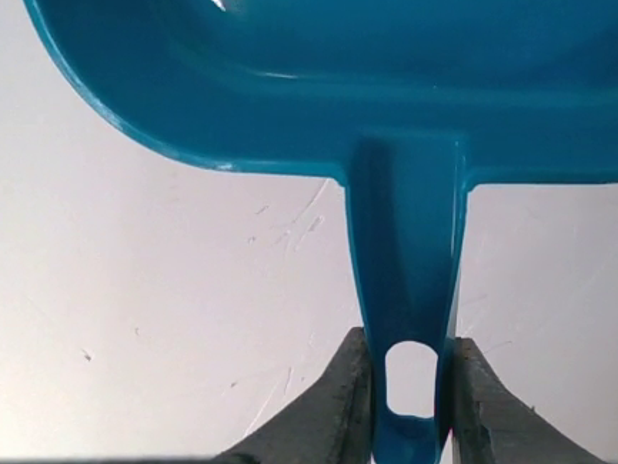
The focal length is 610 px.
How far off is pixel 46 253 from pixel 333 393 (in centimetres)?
34.6

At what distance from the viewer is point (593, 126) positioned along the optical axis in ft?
0.31

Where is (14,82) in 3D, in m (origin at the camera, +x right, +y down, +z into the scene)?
(-0.152, -0.078, 0.364)

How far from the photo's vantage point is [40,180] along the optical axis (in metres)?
0.39

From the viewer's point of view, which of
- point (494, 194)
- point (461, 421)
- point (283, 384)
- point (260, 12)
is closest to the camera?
point (461, 421)

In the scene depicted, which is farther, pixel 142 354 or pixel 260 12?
pixel 142 354

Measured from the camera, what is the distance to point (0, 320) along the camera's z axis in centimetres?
42.5

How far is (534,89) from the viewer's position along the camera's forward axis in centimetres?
10.6

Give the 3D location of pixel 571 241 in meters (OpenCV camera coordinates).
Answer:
(0.181, 0.006, 0.400)

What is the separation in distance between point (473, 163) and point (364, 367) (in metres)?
0.04

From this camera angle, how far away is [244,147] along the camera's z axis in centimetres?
10.5

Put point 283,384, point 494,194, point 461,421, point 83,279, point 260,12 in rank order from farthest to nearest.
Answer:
point 283,384 → point 83,279 → point 494,194 → point 260,12 → point 461,421

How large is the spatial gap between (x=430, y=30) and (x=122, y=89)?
0.170ft

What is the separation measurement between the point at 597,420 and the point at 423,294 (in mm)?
442

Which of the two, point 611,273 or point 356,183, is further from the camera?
point 611,273

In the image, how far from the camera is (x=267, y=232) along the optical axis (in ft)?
1.31

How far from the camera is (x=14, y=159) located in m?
0.38

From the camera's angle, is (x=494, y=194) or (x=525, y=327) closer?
(x=494, y=194)

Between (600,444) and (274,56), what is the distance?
19.30 inches

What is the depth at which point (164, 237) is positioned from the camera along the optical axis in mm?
402

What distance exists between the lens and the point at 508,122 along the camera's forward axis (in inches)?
3.97

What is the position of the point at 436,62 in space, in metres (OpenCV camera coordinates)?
(0.023, -0.030, 0.109)

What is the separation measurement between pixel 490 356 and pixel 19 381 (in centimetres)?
32.5
